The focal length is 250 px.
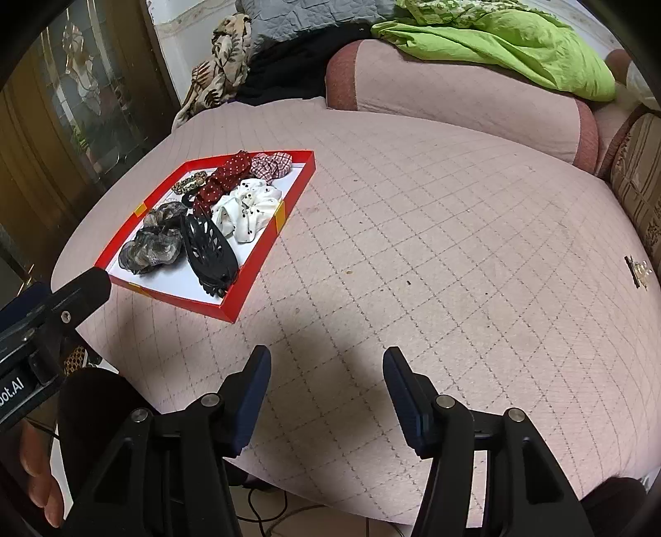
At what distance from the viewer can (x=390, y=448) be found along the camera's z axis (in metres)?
0.147

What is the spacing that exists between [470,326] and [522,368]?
6.4cm

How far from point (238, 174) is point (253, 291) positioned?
14.2 centimetres

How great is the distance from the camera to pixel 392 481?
13.4 cm

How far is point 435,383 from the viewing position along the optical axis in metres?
0.167

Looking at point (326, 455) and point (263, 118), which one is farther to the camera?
point (263, 118)

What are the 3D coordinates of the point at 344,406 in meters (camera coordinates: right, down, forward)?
(0.013, 0.089, 0.168)

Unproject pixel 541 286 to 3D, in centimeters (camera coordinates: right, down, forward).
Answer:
(23.3, 0.3, 20.1)

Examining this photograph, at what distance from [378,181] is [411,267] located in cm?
15.3

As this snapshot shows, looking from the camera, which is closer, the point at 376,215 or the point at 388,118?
the point at 376,215

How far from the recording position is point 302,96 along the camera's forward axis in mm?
595

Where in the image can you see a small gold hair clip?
(638, 271)

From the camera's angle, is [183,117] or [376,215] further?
[183,117]

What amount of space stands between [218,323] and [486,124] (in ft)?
2.267

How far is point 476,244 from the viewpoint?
0.244m

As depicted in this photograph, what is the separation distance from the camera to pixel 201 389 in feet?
0.611

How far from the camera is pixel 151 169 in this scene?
0.491 meters

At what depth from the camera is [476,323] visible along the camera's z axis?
19.1cm
